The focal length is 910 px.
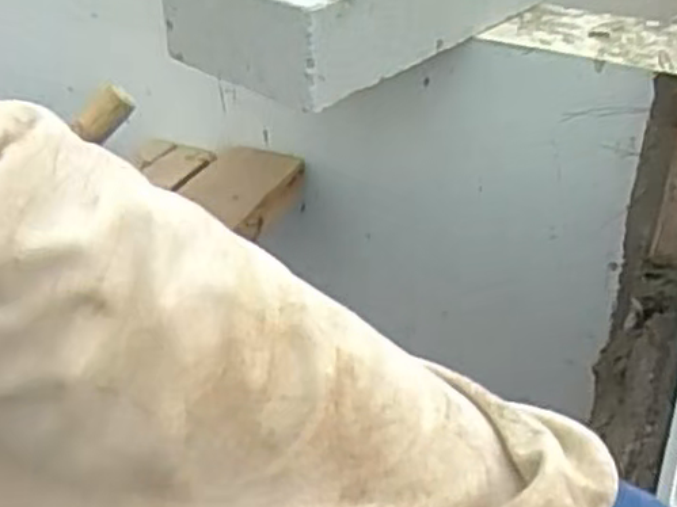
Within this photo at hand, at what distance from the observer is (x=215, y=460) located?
0.818 ft

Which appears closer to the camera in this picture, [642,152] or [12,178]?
[12,178]

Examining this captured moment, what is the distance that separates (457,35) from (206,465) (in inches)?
28.50

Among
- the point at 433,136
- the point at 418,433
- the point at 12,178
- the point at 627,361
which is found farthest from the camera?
the point at 433,136

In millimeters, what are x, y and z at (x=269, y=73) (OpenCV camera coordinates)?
(-61, -158, 795)

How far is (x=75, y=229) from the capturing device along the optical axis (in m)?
0.236

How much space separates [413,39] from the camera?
2.727 feet

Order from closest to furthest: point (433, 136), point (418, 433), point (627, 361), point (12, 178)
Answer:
point (12, 178)
point (418, 433)
point (627, 361)
point (433, 136)

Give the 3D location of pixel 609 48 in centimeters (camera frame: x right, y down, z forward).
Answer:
(27.1, -20.6, 90.7)

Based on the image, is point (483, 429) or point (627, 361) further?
point (627, 361)

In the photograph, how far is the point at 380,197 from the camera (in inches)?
42.85

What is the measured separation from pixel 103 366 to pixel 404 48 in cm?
64.0

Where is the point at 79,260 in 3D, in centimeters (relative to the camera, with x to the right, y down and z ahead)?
(-6.7, 0.2, 23.3)

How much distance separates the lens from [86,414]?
9.46 inches

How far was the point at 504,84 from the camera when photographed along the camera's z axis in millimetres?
932

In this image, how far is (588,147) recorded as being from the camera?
930 mm

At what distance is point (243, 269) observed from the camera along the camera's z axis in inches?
10.20

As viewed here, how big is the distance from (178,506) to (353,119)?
834 mm

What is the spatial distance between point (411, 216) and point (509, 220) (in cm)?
12.0

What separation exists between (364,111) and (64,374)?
0.838 metres

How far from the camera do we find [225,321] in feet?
0.812

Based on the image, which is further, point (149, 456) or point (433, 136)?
point (433, 136)

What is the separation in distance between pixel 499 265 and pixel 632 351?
24.6cm
